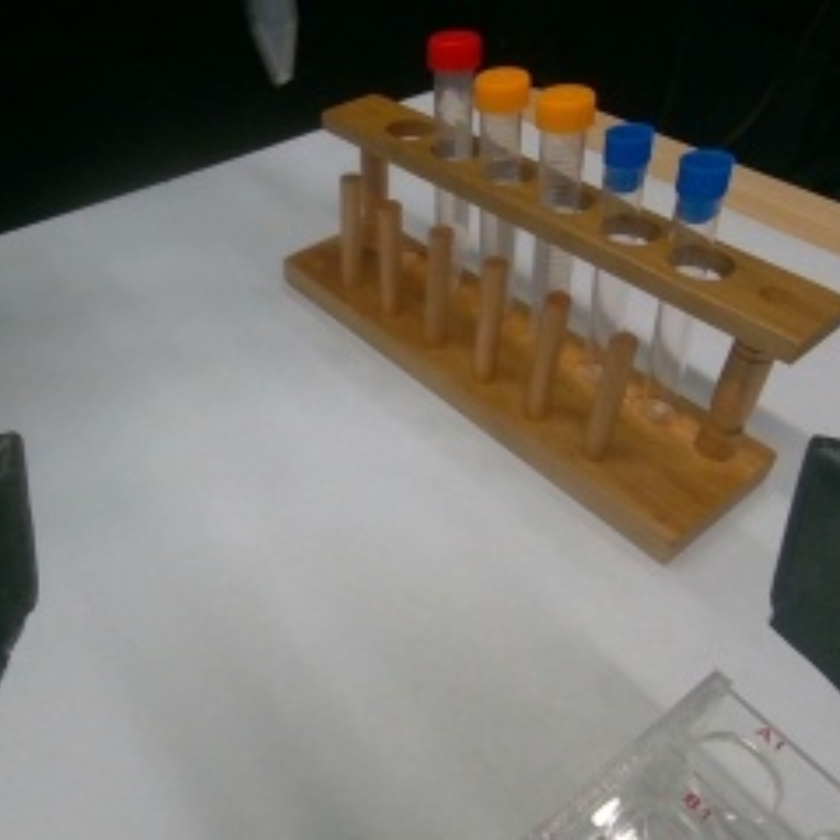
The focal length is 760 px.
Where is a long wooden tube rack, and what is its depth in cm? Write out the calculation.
Location: (656, 474)
Endpoints: (490, 430), (597, 191)
Span in the image = √((597 - 490)² + (430 - 191)²) = 262 px
Actual span ≈ 10.4 cm
Distance from the camera = focal length · actual span / span in the image = 760 · 10.4 / 262 = 30.2 cm
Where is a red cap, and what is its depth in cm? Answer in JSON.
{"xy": [456, 43], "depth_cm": 29.8}
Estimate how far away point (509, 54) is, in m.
1.490
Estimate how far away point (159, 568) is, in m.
0.283
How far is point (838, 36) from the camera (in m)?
1.324
